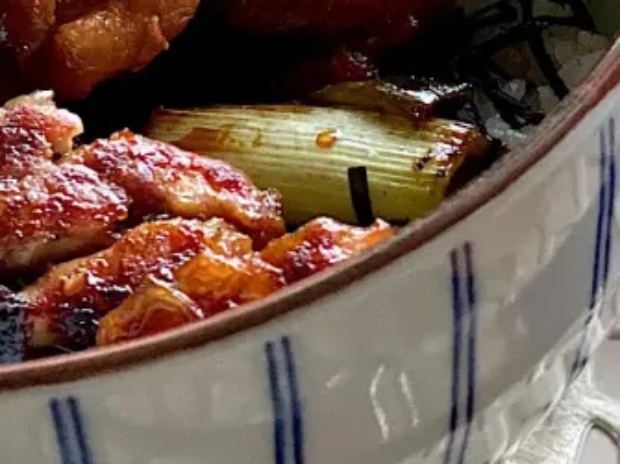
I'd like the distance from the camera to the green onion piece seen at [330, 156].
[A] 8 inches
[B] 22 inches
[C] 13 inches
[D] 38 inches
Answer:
C
